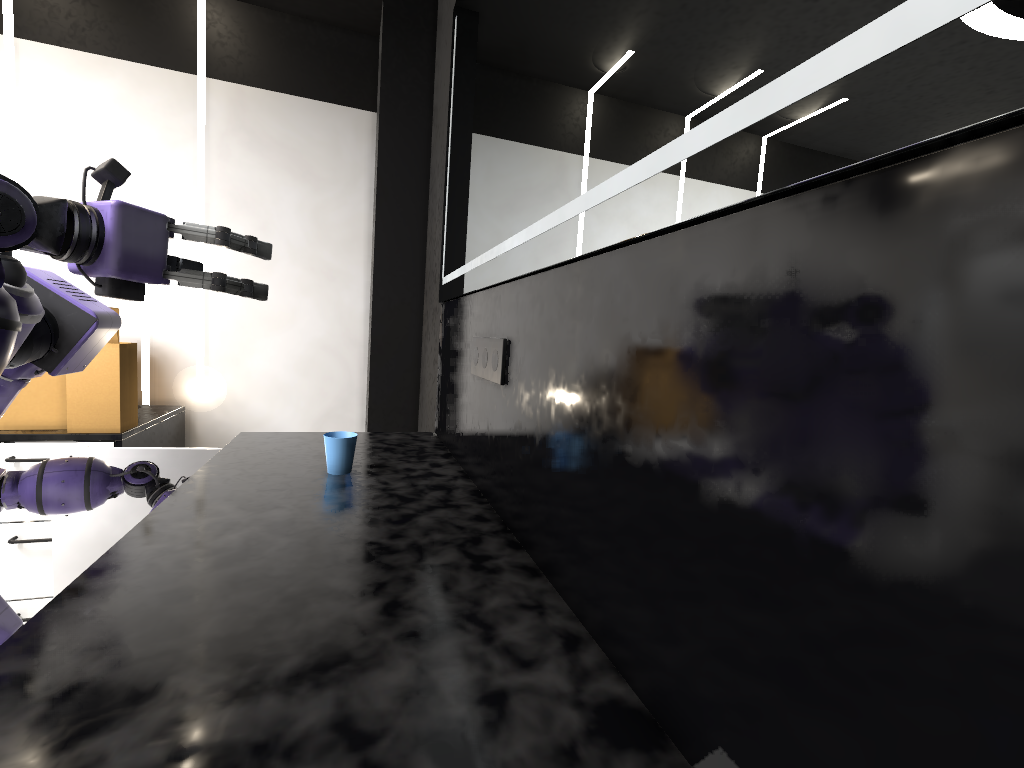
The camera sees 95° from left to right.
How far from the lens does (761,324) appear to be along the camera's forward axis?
297 millimetres

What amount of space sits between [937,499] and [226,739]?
467 mm

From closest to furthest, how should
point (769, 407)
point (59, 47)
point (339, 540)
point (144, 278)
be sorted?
point (769, 407) < point (144, 278) < point (339, 540) < point (59, 47)

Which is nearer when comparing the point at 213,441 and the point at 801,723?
the point at 801,723

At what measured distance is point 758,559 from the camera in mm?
294

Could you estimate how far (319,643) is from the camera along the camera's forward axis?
1.485 feet

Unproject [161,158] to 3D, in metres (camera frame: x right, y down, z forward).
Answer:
(-1.372, -0.883, 1.836)

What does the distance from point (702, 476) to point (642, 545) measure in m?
0.103

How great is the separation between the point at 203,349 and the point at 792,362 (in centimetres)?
221.5

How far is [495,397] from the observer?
85.0 centimetres

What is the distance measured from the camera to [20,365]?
2.873ft

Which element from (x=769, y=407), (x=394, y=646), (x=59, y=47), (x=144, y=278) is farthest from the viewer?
(x=59, y=47)

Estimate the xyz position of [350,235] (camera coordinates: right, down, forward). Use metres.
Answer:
(-0.716, -0.659, 2.080)

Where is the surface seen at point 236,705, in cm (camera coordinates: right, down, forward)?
(-21.9, 25.6, 37.3)

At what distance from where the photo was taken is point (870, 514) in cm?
23.1

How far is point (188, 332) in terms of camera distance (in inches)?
75.90

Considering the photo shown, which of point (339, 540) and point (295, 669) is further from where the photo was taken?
point (339, 540)

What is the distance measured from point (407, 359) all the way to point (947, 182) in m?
1.795

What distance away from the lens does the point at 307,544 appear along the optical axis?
65.6 cm

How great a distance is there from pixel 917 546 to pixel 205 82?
2.498 meters

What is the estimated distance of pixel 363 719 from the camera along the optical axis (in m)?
0.368

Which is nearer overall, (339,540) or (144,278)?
(144,278)

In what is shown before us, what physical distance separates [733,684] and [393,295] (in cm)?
174.5
